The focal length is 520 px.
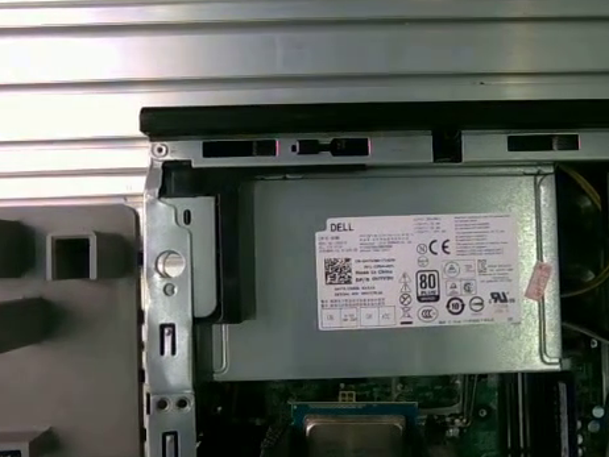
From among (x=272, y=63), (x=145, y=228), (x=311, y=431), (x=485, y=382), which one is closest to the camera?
(x=311, y=431)

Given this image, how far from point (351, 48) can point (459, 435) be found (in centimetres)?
26.9

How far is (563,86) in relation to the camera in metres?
0.358

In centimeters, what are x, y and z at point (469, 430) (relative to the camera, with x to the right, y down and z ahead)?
(10.7, 13.0, 32.9)

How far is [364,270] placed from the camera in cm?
19.8

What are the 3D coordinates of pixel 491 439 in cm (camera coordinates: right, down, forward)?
(12.1, 13.7, 32.9)

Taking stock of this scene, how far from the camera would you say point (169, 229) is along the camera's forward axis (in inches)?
7.35

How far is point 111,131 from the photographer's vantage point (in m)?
0.365

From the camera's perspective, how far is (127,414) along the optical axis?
34.8cm

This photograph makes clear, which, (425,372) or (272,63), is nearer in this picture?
(425,372)

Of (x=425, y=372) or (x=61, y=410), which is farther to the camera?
(x=61, y=410)

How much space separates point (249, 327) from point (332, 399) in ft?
0.517

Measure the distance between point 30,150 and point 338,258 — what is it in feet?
0.888

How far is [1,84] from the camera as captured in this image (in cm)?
37.0

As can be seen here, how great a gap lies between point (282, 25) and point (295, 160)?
0.209m

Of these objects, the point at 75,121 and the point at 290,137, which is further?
the point at 75,121

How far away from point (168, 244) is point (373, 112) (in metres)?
0.087

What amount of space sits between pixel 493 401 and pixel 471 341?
6.44 inches

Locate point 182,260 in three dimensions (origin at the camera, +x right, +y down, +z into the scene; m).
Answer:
(-0.043, 0.011, 0.187)

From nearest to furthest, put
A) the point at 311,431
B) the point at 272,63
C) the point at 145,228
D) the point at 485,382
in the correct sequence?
the point at 311,431 < the point at 145,228 < the point at 485,382 < the point at 272,63

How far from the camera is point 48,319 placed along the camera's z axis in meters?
0.352

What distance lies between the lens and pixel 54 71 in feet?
1.212

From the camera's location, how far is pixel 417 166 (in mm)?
196
